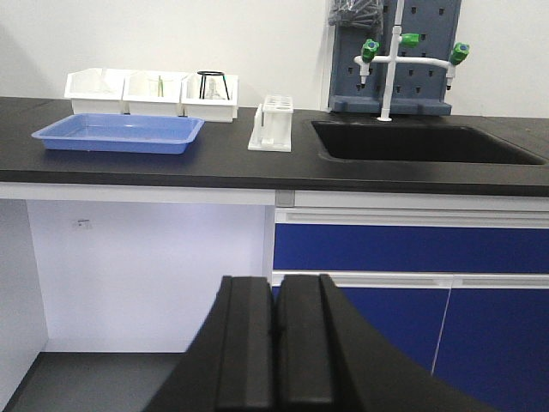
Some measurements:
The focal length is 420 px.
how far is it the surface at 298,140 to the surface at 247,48 52.6 cm
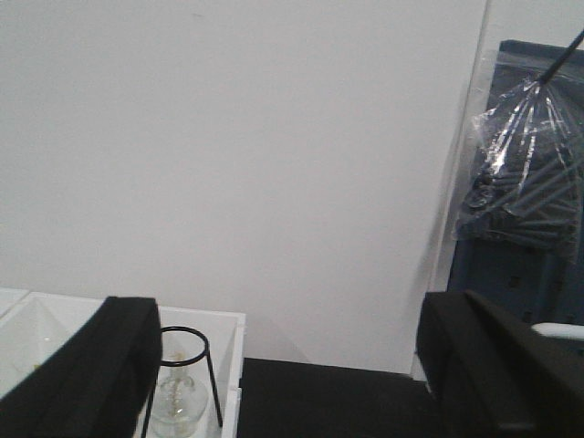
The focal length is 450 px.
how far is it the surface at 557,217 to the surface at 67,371 68.3 cm
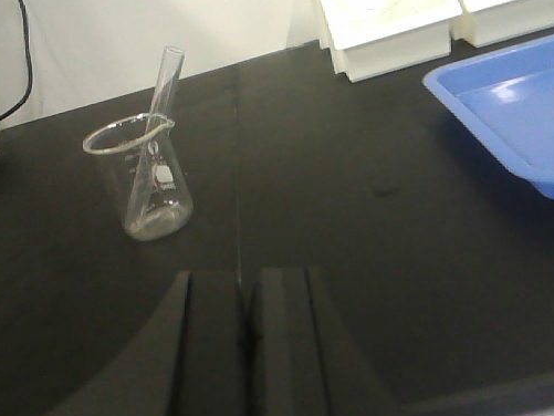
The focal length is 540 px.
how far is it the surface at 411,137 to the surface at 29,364 38.9 cm
